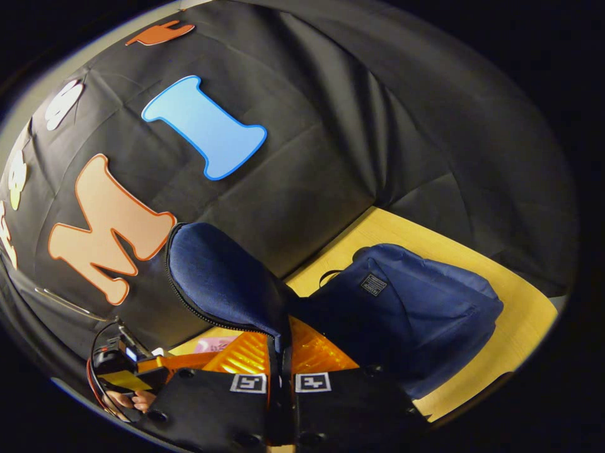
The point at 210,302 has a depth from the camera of 3.8 in.
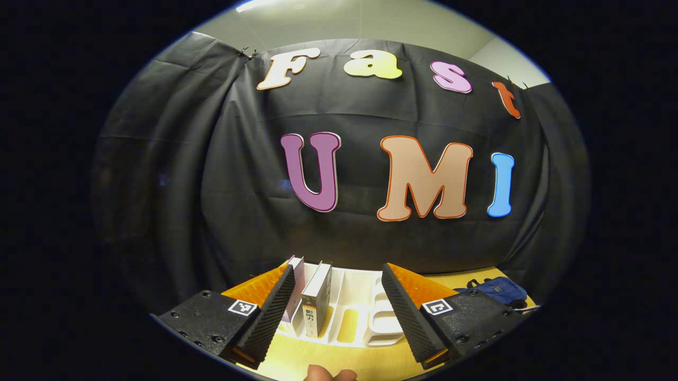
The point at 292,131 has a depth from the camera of 21.4 in.
